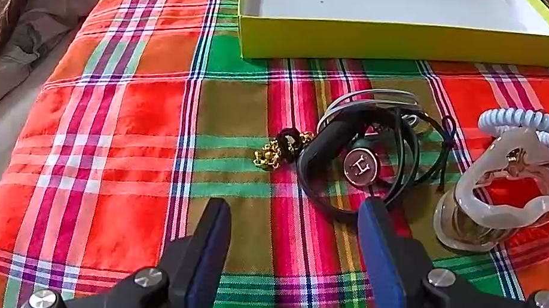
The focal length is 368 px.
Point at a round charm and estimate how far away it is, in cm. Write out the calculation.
Pixel: (358, 164)
Edges: (350, 150), (372, 184)
Span in the image = √((372 - 350)² + (184 - 150)²) = 40 px
Actual span ≈ 2.1 cm
Distance from the camera = focal length × actual span / span in the image = 368 × 2.1 / 40 = 19.3 cm
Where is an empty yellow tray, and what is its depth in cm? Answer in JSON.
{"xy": [404, 45], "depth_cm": 24.8}
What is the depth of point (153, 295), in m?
0.071
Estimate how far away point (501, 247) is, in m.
0.158
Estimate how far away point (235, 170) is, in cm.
19.1
